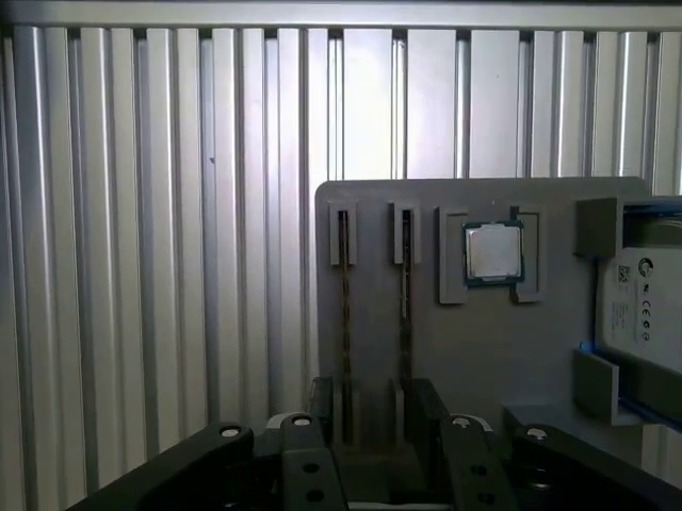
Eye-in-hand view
<question>From the camera, how far is the point at (274, 238) in inches? No need to be exact. Answer in JSON.</question>
<answer>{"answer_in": 10}</answer>
<question>Camera-to-point at (63, 311) range in inches? No need to be exact. Answer in JSON.</question>
<answer>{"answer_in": 10}</answer>
<question>what is distance between the point at (278, 286) and the point at (569, 87)
Report lengths in inches. No need to be exact. Answer in JSON.</question>
<answer>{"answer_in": 9}</answer>
<question>Is the point at (569, 87) at less than 5 in from the camera? Answer in JSON.</question>
<answer>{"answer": false}</answer>
<question>Please give distance of the point at (624, 400) from the point at (485, 248). Report lengths in inches. No need to be exact. Answer in JSON.</question>
<answer>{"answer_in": 4}</answer>
<question>Depth estimate for the point at (485, 248), please. Report lengths in inches. No need to be exact. Answer in JSON.</question>
<answer>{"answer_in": 10}</answer>
<question>distance camera the point at (624, 400)
Report lengths in inches. No need to be exact. Answer in JSON.</question>
<answer>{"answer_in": 9}</answer>
<question>What's the camera's distance to the point at (452, 397) in inches? No need to be exact. Answer in JSON.</question>
<answer>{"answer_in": 10}</answer>
